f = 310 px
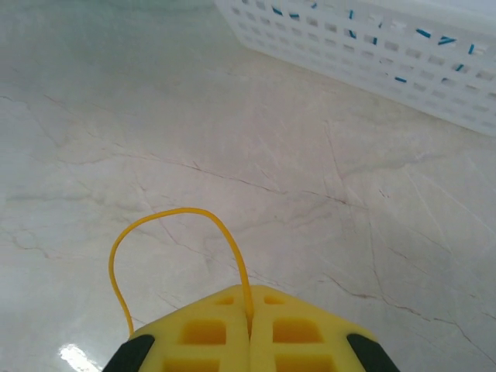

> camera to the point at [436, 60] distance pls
Along the camera's viewing axis, the point at [436, 60] is 138 millimeters out.
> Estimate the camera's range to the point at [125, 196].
The point at [125, 196] has a depth from the camera of 205 millimeters.
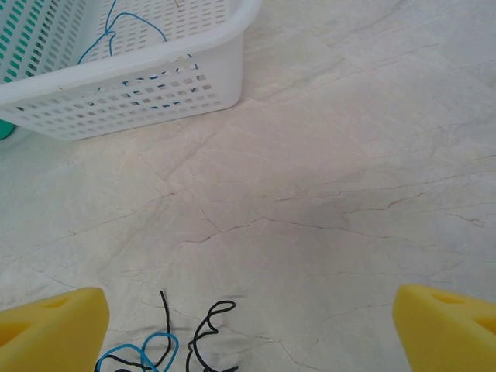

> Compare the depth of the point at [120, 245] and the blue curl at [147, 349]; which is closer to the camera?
Measured from the camera, the closer of the point at [120, 245] and the blue curl at [147, 349] is the blue curl at [147, 349].
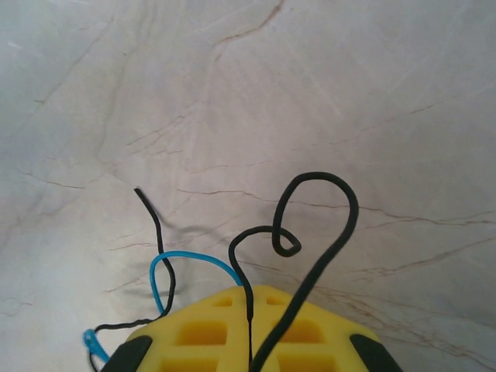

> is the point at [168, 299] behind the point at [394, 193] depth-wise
yes
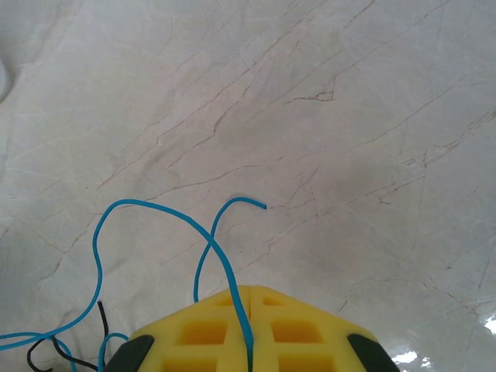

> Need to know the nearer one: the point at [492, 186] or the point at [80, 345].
Checking the point at [492, 186] against the point at [80, 345], the one with less depth is the point at [492, 186].
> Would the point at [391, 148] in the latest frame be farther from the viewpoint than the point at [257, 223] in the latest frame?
no
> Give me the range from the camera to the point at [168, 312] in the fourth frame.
Looking through the camera, the point at [168, 312] in the fourth frame is about 160 millimeters away.
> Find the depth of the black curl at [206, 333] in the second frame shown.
The z-distance from the camera to the black curl at [206, 333] in the second frame shown is 205 millimeters.
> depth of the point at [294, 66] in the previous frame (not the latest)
The z-distance from the camera to the point at [294, 66] in the previous frame (not the latest) is 90 millimeters.
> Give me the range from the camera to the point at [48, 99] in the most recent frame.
The point at [48, 99] in the most recent frame is at a depth of 196 millimeters.
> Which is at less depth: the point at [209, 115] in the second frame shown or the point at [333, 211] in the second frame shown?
Out of the point at [209, 115] in the second frame shown and the point at [333, 211] in the second frame shown, closest to the camera is the point at [333, 211] in the second frame shown.
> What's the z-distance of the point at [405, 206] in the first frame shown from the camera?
The camera sees the point at [405, 206] in the first frame shown at a depth of 178 millimeters.
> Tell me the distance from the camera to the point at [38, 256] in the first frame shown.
The point at [38, 256] in the first frame shown sits 198 millimeters from the camera.
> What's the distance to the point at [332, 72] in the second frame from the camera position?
The distance from the camera to the point at [332, 72] in the second frame is 280 millimeters.
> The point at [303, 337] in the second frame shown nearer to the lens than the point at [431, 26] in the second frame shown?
yes
